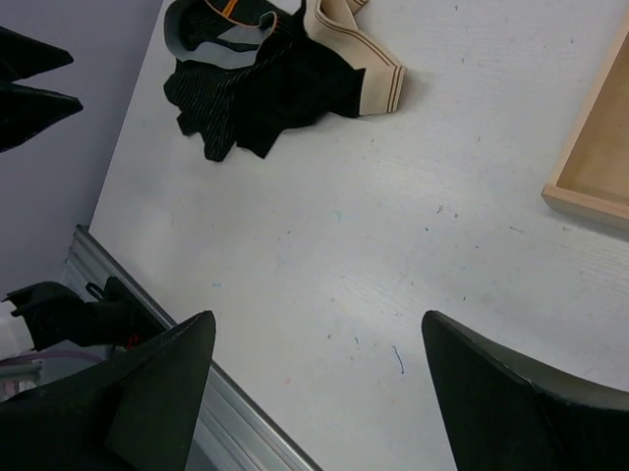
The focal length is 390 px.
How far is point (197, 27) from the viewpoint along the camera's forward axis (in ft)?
1.81

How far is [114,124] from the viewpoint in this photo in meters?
0.73

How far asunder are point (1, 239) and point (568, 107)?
0.86 metres

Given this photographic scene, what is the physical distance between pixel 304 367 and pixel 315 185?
18.7cm

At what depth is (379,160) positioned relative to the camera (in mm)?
366

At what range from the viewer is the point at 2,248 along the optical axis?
27.32 inches

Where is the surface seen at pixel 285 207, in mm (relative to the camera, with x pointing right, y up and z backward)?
(-41, 38, -430)

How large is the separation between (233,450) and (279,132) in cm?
36.6

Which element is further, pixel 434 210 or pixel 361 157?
pixel 361 157

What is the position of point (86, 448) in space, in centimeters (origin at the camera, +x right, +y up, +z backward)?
(-4.0, -3.6, -6.5)

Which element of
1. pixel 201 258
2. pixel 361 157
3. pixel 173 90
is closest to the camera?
pixel 361 157

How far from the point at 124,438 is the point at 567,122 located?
0.32 meters

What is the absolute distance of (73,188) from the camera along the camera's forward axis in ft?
2.41

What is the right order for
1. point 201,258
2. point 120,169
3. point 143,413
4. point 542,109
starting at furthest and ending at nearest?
point 120,169, point 201,258, point 542,109, point 143,413

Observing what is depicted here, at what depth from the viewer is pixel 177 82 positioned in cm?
58.0

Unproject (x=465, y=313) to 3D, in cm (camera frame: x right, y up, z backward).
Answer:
(11.3, -5.7, -30.4)

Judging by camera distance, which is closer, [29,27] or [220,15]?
[220,15]

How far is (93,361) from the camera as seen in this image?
63.7cm

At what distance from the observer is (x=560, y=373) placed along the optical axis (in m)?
0.08

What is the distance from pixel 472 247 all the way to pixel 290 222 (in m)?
0.20

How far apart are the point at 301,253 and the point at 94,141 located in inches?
21.75

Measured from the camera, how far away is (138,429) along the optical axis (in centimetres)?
8.3

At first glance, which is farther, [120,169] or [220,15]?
[120,169]
